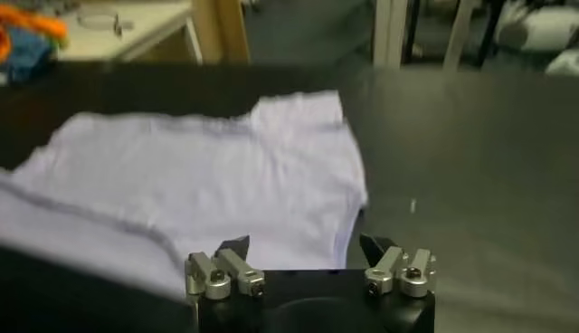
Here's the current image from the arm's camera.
Which is farther out, the point at (543, 93) or the shirt at (200, 181)? Answer: the point at (543, 93)
Now determine: the point at (405, 90) or the point at (143, 194), which is farther from the camera? Answer: the point at (405, 90)
Could you estimate how far the point at (553, 157) is from the camera? Answer: 44.0 centimetres
Find the distance between the point at (543, 93) and the shirt at (200, 181). Answer: 66.1 centimetres
